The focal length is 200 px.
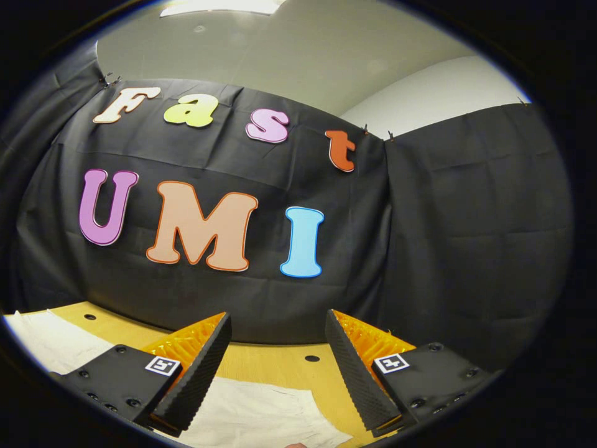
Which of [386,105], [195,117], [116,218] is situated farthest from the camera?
[386,105]

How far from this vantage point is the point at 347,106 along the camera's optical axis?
199.2 cm

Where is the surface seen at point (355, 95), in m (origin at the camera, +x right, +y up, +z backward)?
(0.703, 1.672, -1.779)

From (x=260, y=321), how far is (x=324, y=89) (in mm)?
2444

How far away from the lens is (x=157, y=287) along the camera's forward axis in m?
0.506

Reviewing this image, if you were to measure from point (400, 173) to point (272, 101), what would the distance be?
0.837 metres

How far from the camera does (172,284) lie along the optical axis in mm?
531

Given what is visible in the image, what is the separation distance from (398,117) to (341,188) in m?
1.140

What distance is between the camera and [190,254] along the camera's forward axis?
1.850ft

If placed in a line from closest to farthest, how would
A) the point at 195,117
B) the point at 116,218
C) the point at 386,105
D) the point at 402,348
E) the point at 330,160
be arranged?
the point at 402,348, the point at 116,218, the point at 195,117, the point at 330,160, the point at 386,105

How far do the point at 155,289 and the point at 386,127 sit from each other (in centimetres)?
191.1

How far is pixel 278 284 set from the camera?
2.215 feet

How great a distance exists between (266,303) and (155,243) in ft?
1.466

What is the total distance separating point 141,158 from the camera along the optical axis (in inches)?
20.42

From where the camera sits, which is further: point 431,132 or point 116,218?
point 431,132

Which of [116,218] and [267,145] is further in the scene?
[267,145]

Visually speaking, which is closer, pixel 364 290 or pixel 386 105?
pixel 364 290

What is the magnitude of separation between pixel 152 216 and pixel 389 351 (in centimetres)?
69.3

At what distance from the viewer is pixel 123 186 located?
469mm

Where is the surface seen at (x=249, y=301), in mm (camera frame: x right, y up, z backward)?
(-166, -304, -623)

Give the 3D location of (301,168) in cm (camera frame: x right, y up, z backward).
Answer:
(1.5, 25.8, -79.6)

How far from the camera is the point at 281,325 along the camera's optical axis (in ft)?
2.135

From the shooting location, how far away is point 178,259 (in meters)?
0.546
